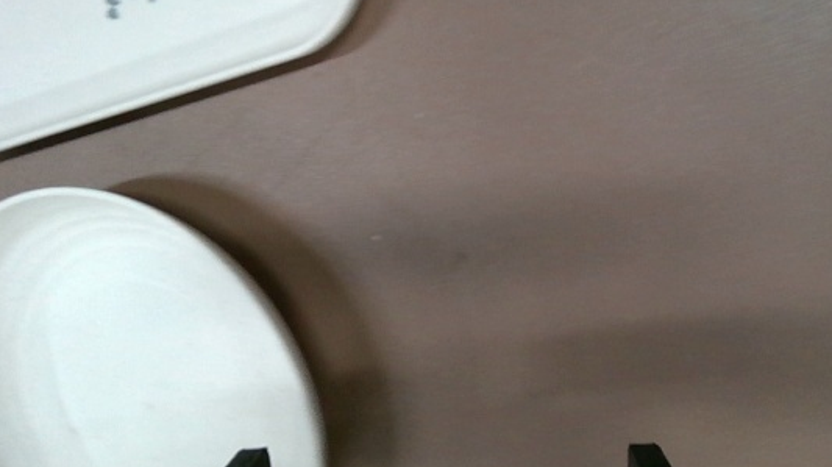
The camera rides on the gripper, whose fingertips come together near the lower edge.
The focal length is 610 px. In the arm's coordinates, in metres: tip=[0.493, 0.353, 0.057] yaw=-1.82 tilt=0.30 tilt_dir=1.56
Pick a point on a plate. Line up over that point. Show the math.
Plate: at (145, 363)
Going straight down, the gripper lands at: (506, 373)
Gap right in the image ≈ -0.159 m
Gap up in the image ≈ -0.012 m
Image right, in the arm's axes = (cos(yaw), sin(yaw)) = (cos(-1.82), sin(-1.82)) = (-0.247, -0.969)
Image up, in the arm's axes = (-sin(yaw), cos(yaw)) = (0.969, -0.247)
Move = gap right · image right + gap up · image up = -0.159 · (-0.247, -0.969) + (-0.012) · (0.969, -0.247) = (0.028, 0.157) m
Target = tip + move = (0.493, 0.353) + (0.028, 0.157) = (0.521, 0.510) m
Length of the move = √(0.028² + 0.157²) = 0.159 m
Lined up already (within 0.02 m)? 0.159 ≥ 0.02, so no
